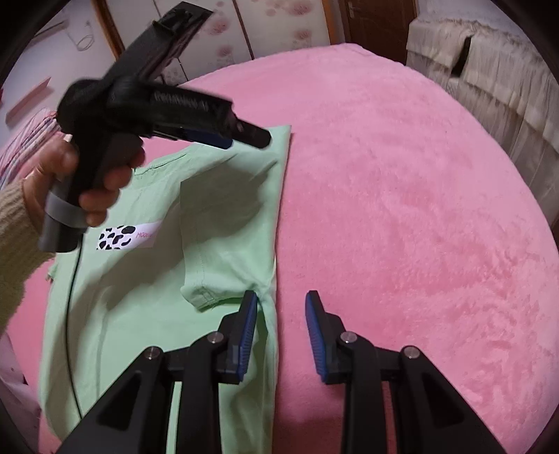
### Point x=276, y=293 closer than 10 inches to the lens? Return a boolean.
true

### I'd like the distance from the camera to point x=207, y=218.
Roughly 18.3 centimeters from the viewpoint.

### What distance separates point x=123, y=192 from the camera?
That's 29.7 centimeters.

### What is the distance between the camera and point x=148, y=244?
I'd estimate 20.8 centimeters.

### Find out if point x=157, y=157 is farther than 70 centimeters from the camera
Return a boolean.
false

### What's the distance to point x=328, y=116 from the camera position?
That's 25.8 centimeters.

